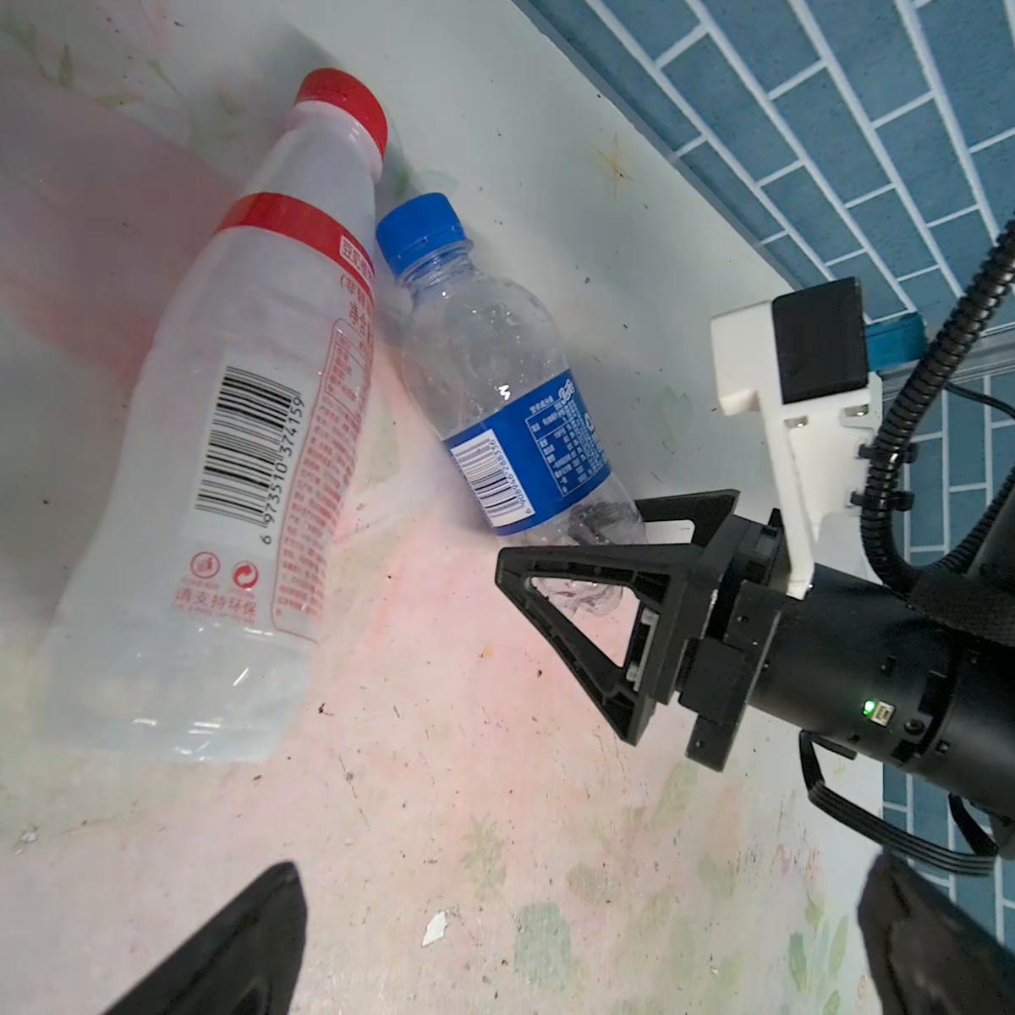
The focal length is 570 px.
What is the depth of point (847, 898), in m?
0.523
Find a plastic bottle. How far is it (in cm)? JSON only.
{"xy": [188, 628], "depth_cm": 12.7}
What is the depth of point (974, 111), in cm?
36.3
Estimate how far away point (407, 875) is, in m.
0.223
